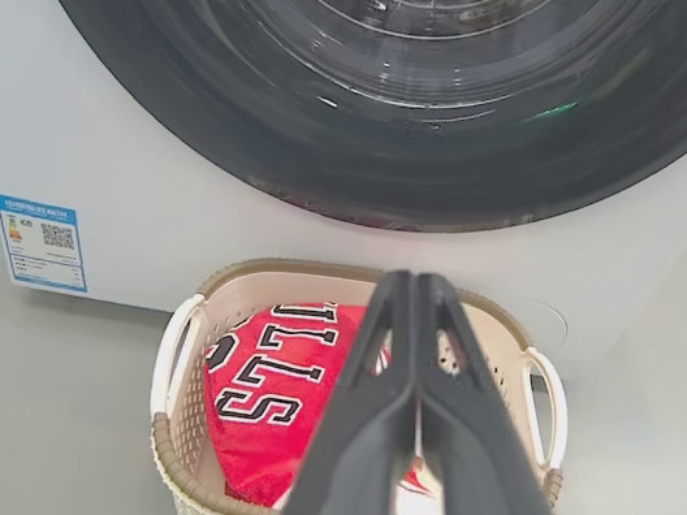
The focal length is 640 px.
Q: Does pixel (674, 25) fall at a range of less than 0.7 m from the camera?
A: Yes
Q: How much distance separates the camera from pixel (314, 55)? A rough figure will do.
A: 0.44 m
Q: What is the depth value of pixel (158, 176)? A rough figure will do.
A: 0.51 m
Q: In terms of depth, which comes first from the camera: pixel (454, 117) or pixel (677, 463)?
A: Pixel (454, 117)
Q: Tell me how far into the scene pixel (184, 398) sits, measured from the camera. A rough figure will do.
A: 0.46 m
Q: How far is pixel (545, 139) from me, looking through this camera? A rough figure will do.
A: 0.42 m
Q: How far apart are pixel (677, 463) and pixel (454, 117) in real space, point to point? A rough figure will do.
A: 0.47 m
